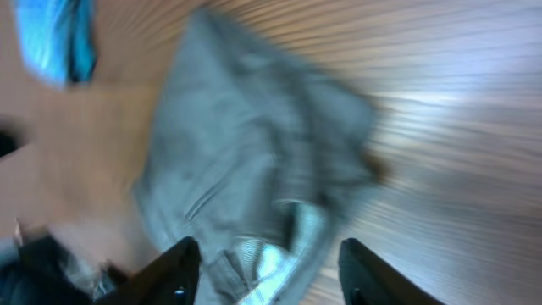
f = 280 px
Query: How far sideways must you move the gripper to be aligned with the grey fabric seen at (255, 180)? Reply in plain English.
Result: 0.014m left.
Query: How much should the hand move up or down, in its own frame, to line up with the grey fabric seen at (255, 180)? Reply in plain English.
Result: You'd move 0.063m down.
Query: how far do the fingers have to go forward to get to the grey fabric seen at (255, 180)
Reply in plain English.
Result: 0.154m more.
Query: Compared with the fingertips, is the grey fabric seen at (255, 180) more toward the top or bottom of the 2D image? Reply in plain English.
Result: The grey fabric seen at (255, 180) is closer to the top edge than the fingertips.
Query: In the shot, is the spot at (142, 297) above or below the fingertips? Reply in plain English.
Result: The spot at (142, 297) appears below the fingertips in the shot.
